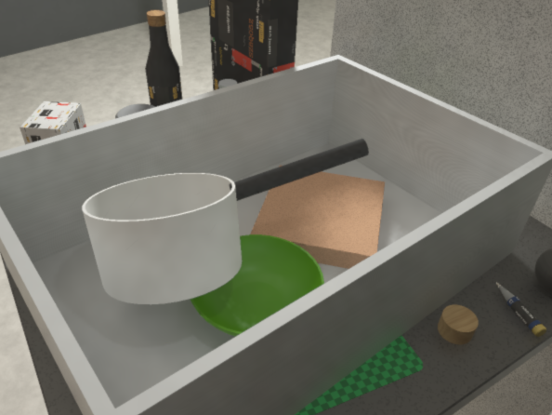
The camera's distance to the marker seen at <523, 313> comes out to 612 mm.
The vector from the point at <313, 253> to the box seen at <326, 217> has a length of 69 mm.
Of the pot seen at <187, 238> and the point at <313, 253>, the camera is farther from the point at <313, 253>.
